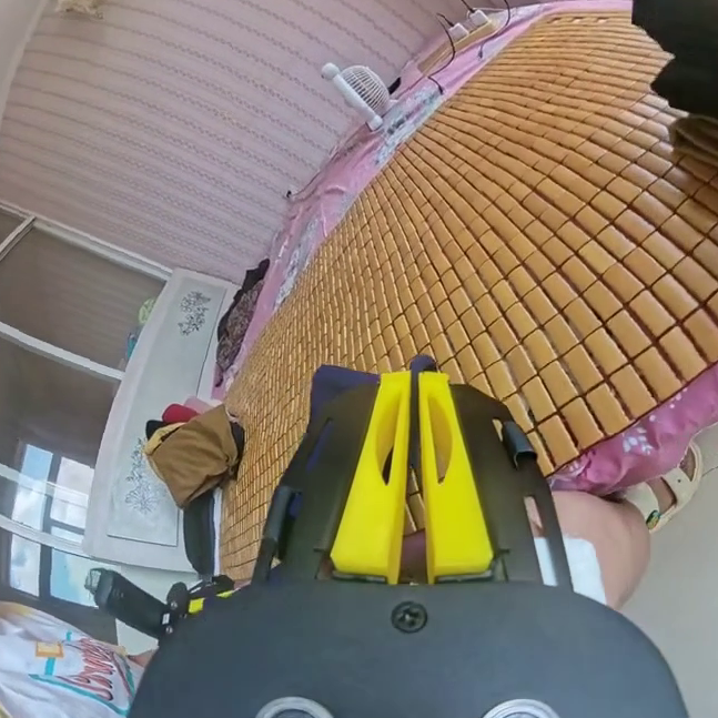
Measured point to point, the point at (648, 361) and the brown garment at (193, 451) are 117cm apart.
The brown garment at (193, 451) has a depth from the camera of 98cm.
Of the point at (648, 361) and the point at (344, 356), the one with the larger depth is the point at (344, 356).
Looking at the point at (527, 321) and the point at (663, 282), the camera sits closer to the point at (663, 282).
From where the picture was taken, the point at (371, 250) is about 65cm away.
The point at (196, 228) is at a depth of 204cm.
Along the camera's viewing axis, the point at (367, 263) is 64cm out.
